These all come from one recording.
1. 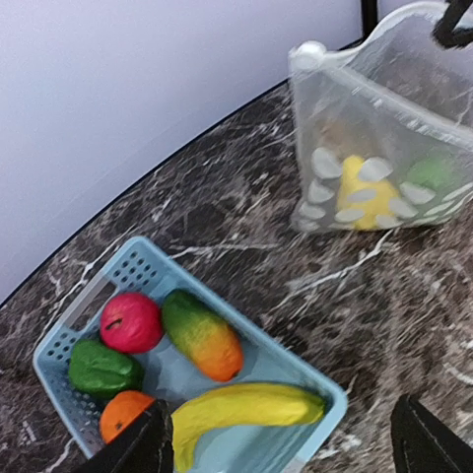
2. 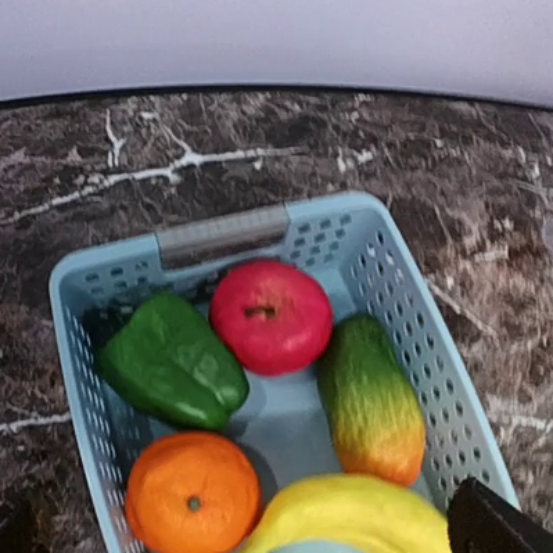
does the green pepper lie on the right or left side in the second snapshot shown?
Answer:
left
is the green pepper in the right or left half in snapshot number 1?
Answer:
left
